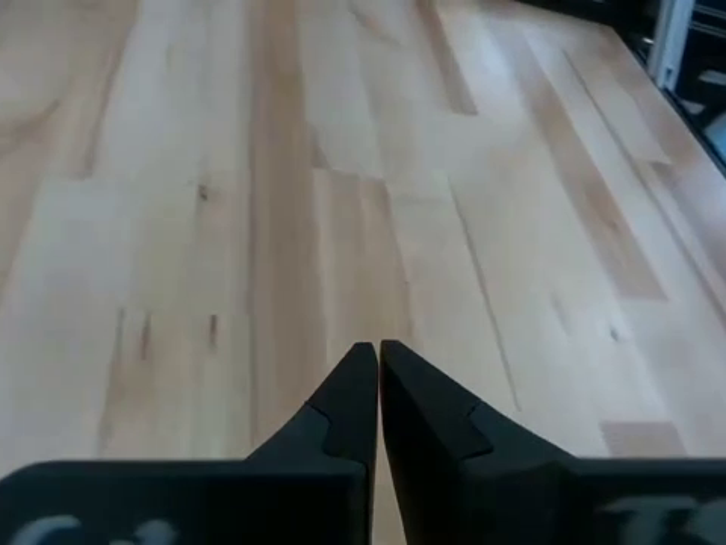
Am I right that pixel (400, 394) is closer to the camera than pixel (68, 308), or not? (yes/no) Yes.
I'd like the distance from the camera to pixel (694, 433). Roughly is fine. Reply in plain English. Around 0.26m.
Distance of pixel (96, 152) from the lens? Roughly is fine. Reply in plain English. It's about 0.24m away.
